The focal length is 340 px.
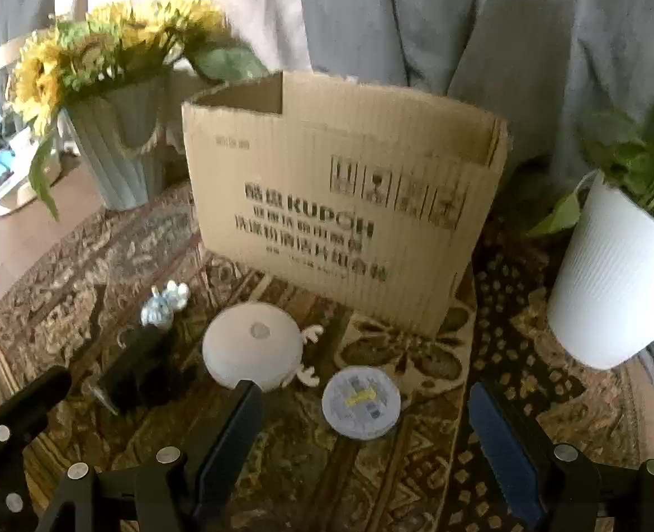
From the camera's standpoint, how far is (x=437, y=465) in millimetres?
184

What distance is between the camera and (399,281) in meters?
0.235

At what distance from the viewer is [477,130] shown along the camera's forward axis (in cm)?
27.3

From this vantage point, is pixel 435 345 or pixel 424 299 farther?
pixel 435 345

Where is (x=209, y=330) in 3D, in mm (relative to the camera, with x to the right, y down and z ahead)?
(-84, 44, 231)

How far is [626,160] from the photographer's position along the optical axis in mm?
158

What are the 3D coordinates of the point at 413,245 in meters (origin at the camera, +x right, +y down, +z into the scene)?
(0.054, -0.013, 0.211)

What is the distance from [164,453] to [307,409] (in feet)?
0.513

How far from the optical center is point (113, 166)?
34.1 centimetres

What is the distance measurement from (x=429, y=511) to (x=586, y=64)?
45.3 cm

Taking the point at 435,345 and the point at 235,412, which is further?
the point at 435,345

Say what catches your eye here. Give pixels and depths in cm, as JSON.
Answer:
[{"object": "green plant", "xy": [628, 277], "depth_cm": 17.6}, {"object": "small round tin", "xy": [361, 401], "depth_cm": 20.3}, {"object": "white-blue figurine", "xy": [164, 305], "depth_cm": 25.1}, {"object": "open cardboard box", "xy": [343, 199], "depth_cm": 21.4}]

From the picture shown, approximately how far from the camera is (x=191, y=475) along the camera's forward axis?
0.064 meters

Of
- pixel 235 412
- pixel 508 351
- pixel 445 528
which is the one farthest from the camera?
pixel 508 351

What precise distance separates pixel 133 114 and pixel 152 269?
175 millimetres

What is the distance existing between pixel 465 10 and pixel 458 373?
0.342m

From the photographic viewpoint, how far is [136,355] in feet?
0.684

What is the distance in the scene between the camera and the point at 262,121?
205 millimetres
